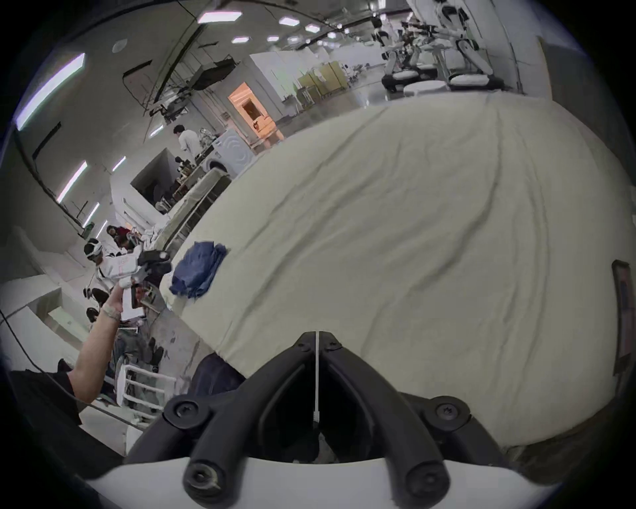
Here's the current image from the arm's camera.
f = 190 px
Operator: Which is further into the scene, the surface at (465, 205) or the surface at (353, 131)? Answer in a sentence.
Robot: Of the two, the surface at (465, 205) and the surface at (353, 131), the farther is the surface at (353, 131).
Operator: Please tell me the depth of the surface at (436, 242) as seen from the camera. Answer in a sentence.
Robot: From the lens, the surface at (436, 242) is about 21.5cm away.
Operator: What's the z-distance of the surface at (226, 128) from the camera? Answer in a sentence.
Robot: Seen from the camera, the surface at (226, 128) lies at a depth of 573.8cm.
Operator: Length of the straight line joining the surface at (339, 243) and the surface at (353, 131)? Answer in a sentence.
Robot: A string stretched from the surface at (339, 243) to the surface at (353, 131) would measure 53.5cm.
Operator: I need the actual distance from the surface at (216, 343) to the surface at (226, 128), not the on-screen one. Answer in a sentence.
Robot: Measured in 3D, the distance from the surface at (216, 343) to the surface at (226, 128) is 822.7cm.
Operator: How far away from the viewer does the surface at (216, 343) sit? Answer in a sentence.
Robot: From where the picture was taken, the surface at (216, 343) is about 30.0cm away.
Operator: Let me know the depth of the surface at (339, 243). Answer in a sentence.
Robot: The z-distance from the camera to the surface at (339, 243) is 29.8cm.
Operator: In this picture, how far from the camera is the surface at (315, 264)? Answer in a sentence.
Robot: The camera sees the surface at (315, 264) at a depth of 29.6cm.
